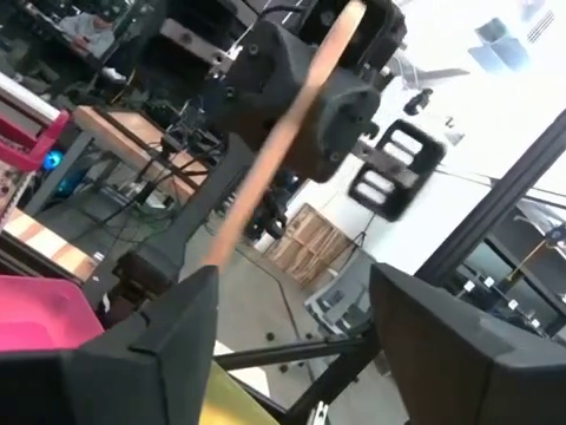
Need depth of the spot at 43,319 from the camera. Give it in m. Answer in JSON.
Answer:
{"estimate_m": 0.49}
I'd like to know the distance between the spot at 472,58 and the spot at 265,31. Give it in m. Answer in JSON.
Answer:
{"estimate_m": 3.24}
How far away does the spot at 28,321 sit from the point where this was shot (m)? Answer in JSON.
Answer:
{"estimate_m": 0.48}
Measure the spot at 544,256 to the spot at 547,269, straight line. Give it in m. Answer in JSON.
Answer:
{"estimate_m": 0.17}
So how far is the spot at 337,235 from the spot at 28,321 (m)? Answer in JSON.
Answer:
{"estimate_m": 4.88}
